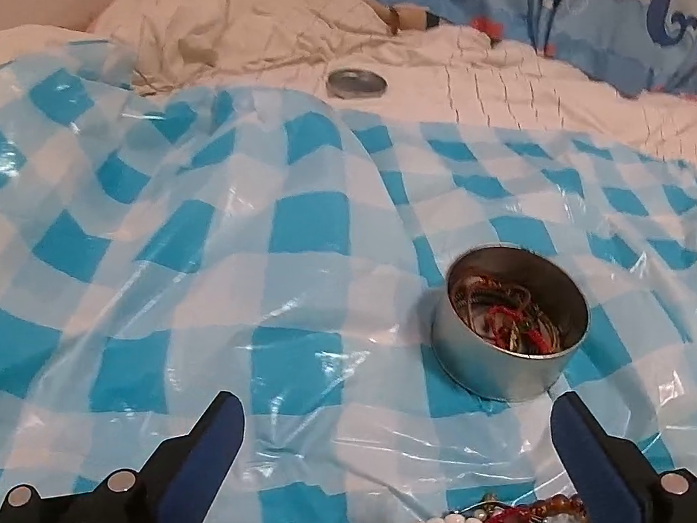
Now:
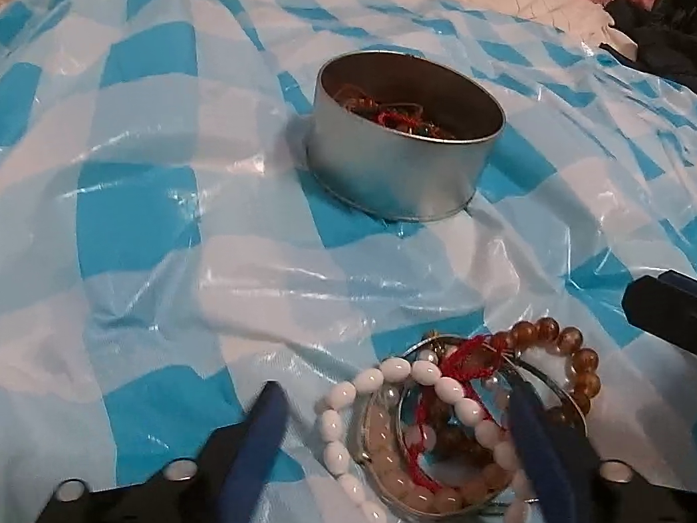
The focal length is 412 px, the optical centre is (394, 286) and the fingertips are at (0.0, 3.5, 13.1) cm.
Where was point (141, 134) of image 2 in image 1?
[303, 307]
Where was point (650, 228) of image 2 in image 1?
out of view
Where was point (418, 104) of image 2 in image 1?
[527, 290]
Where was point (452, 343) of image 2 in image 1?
[501, 506]
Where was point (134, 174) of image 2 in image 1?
[295, 337]
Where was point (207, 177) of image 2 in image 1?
[352, 343]
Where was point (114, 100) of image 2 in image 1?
[281, 267]
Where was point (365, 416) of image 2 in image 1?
out of view
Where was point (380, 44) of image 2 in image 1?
[507, 214]
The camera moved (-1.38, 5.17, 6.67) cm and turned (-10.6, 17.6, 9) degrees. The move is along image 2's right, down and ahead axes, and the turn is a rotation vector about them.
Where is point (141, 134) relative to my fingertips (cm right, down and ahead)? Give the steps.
Same point in image 1: (303, 307)
Lens distortion: too large to triangulate
Estimated depth ≈ 15.1 cm
Right of the camera ≈ -11.4 cm
Down from the camera ≈ -6.8 cm
From the fingertips = (right, down, depth) − fingertips = (-11.4, -6.8, 15.1) − (0.0, 3.5, 13.1) = (-11.4, -10.3, 2.0) cm
Between the fingers? no
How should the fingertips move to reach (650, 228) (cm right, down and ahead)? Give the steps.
Same point in image 1: out of view, so can't triangulate
Estimated depth ≈ 22.9 cm
Right of the camera ≈ 16.8 cm
Down from the camera ≈ -3.8 cm
From the fingertips = (right, down, depth) − fingertips = (16.8, -3.8, 22.9) − (0.0, 3.5, 13.1) = (16.8, -7.3, 9.8) cm
Between the fingers? no
